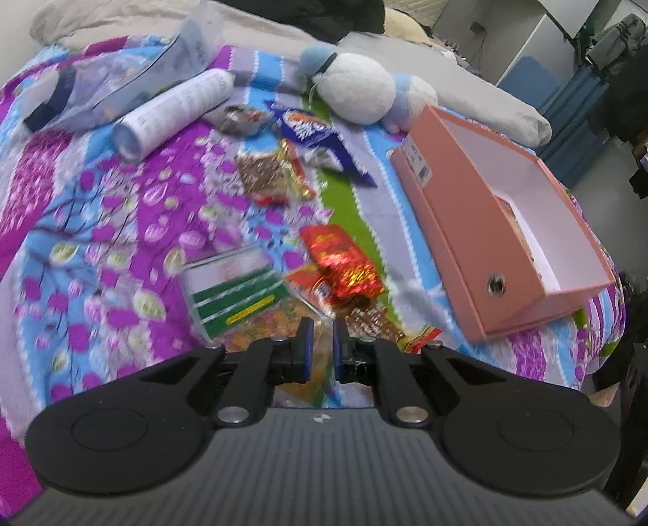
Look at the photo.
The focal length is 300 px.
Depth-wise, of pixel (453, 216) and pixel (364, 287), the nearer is pixel (364, 287).
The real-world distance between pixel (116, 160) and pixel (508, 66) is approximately 227 centimetres.
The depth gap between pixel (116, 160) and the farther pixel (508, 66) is 121 centimetres.
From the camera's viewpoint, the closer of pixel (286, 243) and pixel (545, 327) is pixel (286, 243).
